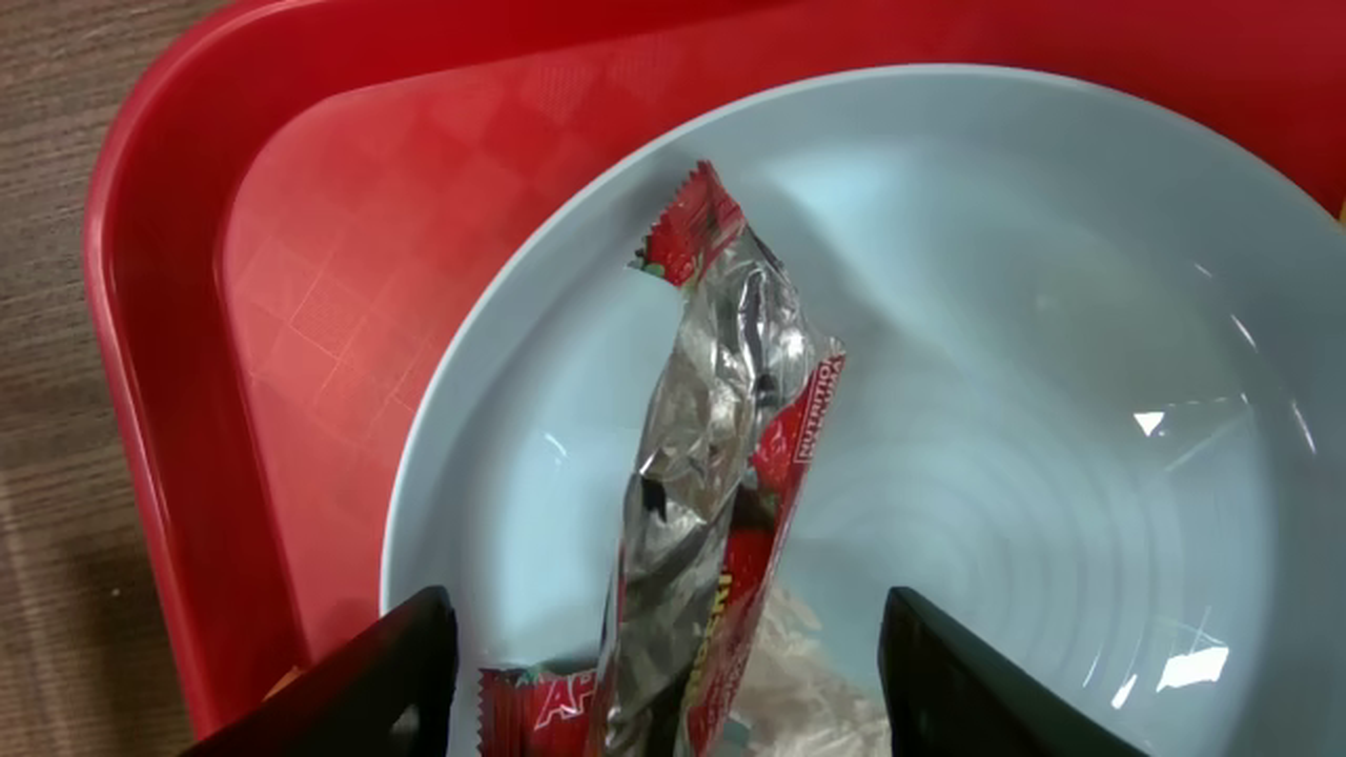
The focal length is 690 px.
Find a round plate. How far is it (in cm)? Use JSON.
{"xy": [1067, 270], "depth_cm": 12.4}
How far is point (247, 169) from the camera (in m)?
0.134
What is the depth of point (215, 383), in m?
0.134
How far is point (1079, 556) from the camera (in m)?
0.132
